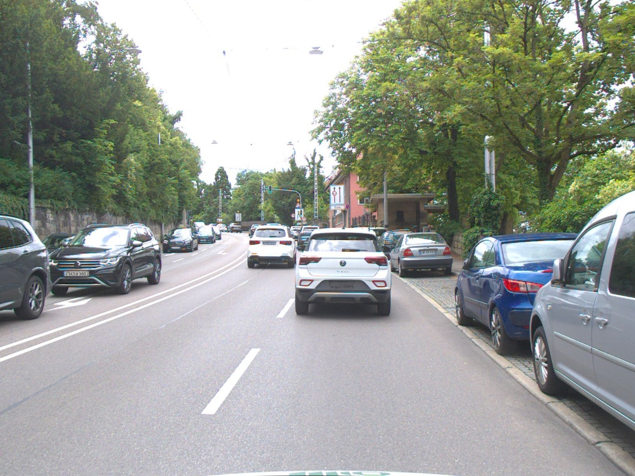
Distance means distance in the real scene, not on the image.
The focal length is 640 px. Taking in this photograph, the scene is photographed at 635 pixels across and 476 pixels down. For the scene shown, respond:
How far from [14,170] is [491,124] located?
1680cm

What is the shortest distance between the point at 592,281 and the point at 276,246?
19.8 meters

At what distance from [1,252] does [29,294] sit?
1021mm

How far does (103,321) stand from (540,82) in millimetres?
12828

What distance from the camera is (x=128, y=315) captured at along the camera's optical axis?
11486mm

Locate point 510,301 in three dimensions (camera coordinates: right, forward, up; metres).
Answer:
(2.36, 7.87, -0.74)

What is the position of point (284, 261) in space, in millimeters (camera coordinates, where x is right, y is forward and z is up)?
(-1243, 24375, -837)

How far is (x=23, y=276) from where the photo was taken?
10598mm

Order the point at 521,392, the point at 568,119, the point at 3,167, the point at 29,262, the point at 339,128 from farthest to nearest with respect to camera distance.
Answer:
the point at 339,128, the point at 3,167, the point at 568,119, the point at 29,262, the point at 521,392

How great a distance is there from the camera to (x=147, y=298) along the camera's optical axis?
1446cm

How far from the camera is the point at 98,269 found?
48.7ft

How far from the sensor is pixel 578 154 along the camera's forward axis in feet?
64.9

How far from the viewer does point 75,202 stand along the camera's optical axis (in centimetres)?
2980

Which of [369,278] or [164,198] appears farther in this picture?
[164,198]

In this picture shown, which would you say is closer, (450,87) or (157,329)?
(157,329)

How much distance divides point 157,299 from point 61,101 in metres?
16.8

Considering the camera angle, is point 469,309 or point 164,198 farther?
point 164,198

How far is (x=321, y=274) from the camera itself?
10855 millimetres

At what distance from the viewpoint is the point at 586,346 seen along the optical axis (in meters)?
5.05

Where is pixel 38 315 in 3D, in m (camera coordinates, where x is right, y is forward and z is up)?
(-4.83, 11.02, -1.27)

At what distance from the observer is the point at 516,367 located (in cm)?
726

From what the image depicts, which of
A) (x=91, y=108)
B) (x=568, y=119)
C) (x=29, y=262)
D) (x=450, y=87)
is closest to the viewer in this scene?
(x=29, y=262)

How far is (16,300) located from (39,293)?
0.82m
